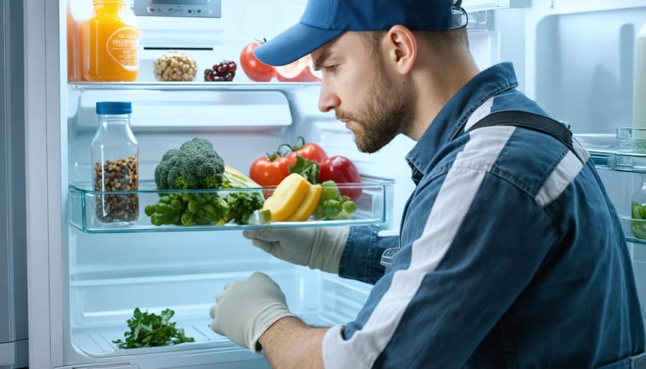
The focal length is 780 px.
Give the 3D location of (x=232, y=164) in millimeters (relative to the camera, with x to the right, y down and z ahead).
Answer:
(-240, -53, 2088)

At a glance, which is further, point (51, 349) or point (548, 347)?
point (51, 349)

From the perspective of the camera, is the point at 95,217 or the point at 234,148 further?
the point at 234,148

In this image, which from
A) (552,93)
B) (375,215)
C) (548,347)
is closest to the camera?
(548,347)

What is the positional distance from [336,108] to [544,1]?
539mm

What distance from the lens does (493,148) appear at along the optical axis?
0.93m

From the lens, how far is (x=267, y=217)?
5.42ft

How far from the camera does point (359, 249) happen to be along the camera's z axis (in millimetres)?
1641

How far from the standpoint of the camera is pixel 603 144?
1324 millimetres

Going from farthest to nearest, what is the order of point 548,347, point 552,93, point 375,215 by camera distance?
1. point 375,215
2. point 552,93
3. point 548,347

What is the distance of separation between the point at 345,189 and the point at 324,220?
11cm

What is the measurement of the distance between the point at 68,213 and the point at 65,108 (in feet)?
0.70

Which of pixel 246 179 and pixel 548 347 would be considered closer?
pixel 548 347

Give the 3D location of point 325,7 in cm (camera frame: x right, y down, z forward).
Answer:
(0, -26, 114)

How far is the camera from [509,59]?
5.16 feet

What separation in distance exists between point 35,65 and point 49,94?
0.20 feet

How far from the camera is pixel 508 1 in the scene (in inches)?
55.2

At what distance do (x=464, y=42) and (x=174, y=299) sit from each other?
1.19 m

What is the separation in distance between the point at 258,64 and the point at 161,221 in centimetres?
51

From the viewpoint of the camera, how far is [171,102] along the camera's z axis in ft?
6.56

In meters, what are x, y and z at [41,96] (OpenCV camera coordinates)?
(-0.55, -0.17, 1.53)

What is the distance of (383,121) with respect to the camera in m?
1.18

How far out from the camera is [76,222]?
1.62m
